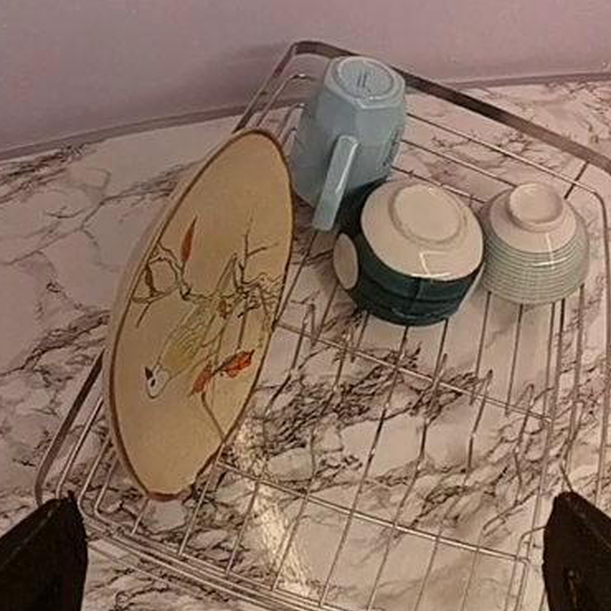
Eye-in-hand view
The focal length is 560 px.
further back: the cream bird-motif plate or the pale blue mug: The pale blue mug
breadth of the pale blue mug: 2.9 in
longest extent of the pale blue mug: 5.1 in
